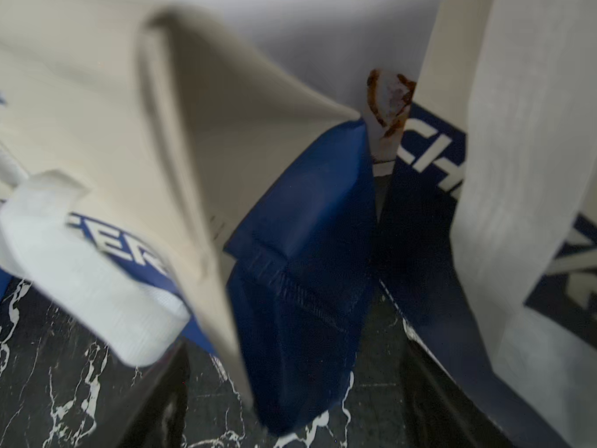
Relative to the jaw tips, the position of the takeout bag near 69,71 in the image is higher.
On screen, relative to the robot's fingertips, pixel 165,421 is lower.
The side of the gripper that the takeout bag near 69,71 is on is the left.
